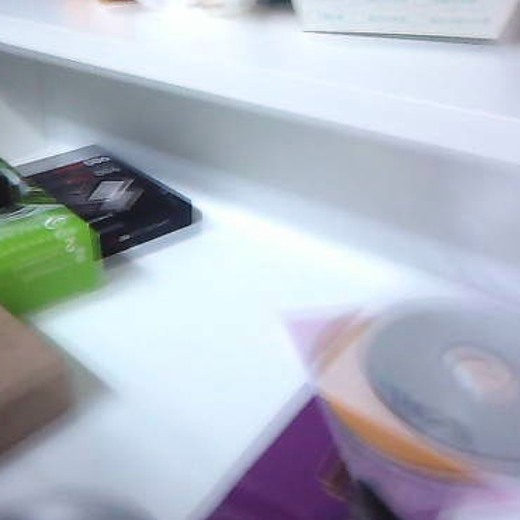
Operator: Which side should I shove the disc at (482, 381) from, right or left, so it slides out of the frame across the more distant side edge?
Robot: right
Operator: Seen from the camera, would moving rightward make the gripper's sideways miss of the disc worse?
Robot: no
